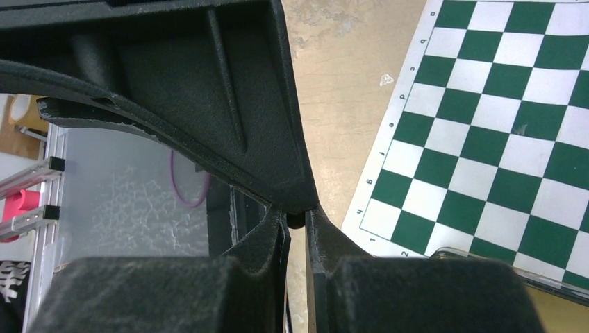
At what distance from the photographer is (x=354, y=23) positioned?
1.368 ft

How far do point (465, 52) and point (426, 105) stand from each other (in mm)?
73

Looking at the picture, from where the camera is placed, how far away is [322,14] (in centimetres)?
44.6

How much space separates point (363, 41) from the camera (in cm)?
40.4

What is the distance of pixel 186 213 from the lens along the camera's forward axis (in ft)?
1.539

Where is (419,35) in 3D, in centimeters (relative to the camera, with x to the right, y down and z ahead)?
(14.8, -16.7, 36.9)

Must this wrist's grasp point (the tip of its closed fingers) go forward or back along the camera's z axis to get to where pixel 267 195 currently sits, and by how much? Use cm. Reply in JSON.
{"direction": "back", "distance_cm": 3.4}

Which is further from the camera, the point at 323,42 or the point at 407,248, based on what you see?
the point at 323,42

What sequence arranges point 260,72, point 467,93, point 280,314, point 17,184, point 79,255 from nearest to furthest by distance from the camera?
point 280,314
point 260,72
point 467,93
point 79,255
point 17,184

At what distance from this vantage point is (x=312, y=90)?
0.424 meters

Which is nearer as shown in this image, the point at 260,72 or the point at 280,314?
the point at 280,314

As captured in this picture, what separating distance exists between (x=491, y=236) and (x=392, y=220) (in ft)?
0.313

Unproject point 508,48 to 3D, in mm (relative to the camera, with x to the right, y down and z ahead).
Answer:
(224, -133, 321)

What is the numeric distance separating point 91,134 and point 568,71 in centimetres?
78.8

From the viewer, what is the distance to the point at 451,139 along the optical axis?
0.327m

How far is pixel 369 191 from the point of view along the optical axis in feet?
1.163

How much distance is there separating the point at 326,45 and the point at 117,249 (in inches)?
19.00

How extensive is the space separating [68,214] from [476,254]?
72.3 centimetres

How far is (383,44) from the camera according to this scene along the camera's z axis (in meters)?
0.390

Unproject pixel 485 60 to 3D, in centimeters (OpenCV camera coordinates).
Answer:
(20.4, -12.2, 32.9)

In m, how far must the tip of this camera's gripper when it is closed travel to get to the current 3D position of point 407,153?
0.234

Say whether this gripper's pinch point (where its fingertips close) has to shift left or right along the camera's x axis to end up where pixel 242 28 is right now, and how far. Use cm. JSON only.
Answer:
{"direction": "left", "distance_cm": 2.0}

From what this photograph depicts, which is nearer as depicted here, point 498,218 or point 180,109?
point 180,109

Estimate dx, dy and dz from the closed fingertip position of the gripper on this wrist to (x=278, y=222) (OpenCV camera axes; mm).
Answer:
(-6, 3, -43)

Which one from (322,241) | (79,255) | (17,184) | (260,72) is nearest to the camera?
(322,241)

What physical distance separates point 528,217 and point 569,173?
54 millimetres

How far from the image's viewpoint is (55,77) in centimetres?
8.6
